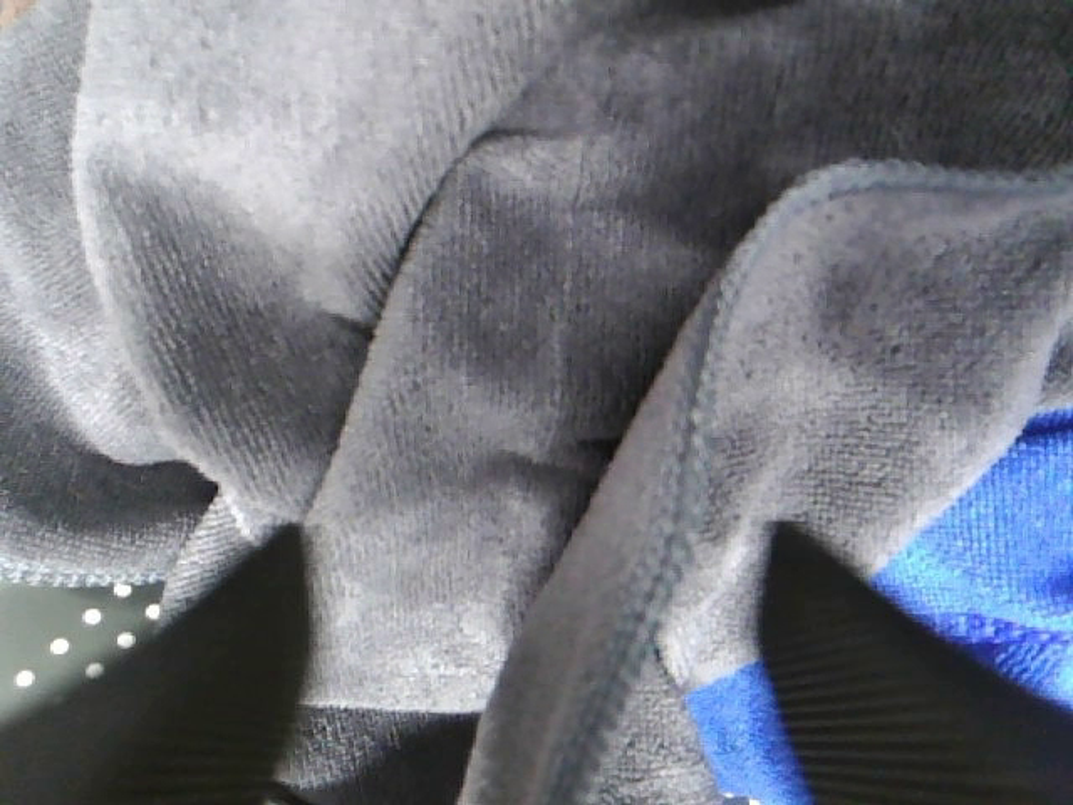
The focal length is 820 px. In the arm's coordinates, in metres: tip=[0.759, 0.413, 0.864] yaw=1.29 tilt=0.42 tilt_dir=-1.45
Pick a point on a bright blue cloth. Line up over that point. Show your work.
Bright blue cloth: at (984, 574)
Where the gripper would land: (580, 497)
Error right in the image ≈ 0.066 m
Error up in the image ≈ -0.013 m
Image right, in the arm's axes = (cos(yaw), sin(yaw)) = (cos(1.29), sin(1.29)) = (0.277, 0.961)
Image up, in the arm's axes = (-sin(yaw), cos(yaw)) = (-0.961, 0.277)
Move = error right × image right + error up × image up = 0.066 × (0.277, 0.961) + (-0.013) × (-0.961, 0.277) = (0.031, 0.060) m
Goal = tip + move = (0.759, 0.413) + (0.031, 0.060) = (0.790, 0.473) m
Distance to move = √(0.031² + 0.060²) = 0.068 m
Lined up before moving (within 0.02 m)? 0.068 ≥ 0.02, so no
